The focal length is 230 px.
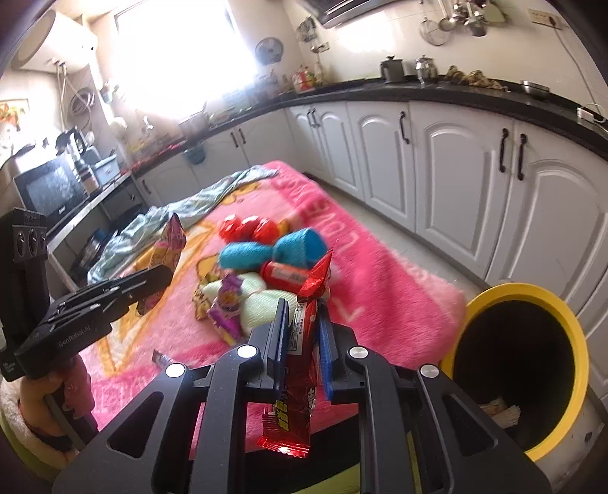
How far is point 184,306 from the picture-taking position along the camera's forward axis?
35.1 cm

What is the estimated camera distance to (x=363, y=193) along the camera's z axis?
126.6cm

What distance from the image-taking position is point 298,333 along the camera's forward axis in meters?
0.10

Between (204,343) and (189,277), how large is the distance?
0.17m

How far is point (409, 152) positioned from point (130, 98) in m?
2.32

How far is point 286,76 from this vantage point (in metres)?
1.82

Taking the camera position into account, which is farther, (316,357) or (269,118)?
(269,118)

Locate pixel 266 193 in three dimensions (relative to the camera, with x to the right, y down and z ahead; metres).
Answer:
(-0.093, -0.150, 0.600)

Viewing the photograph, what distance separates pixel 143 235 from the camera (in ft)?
1.91

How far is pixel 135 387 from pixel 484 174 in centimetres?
93.7

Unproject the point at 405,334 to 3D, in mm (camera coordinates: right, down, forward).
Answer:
(110, 90, 219)

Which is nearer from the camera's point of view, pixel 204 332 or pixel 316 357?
pixel 316 357

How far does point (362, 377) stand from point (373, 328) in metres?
0.17

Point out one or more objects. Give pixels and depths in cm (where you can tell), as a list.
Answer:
- small bar (162, 358): 25.8 cm
- red snack wrapper (300, 365): 9.8 cm
- red tube (285, 273): 30.2 cm
- purple wrapper (226, 308): 23.9 cm
- yellow-rimmed bin (570, 327)
- blue cloth roll (277, 251): 33.1 cm

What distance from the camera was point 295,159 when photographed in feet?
6.01

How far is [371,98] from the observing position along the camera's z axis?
2.508 feet

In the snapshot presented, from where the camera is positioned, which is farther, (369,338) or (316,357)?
(369,338)

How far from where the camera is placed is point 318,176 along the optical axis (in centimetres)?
174.8
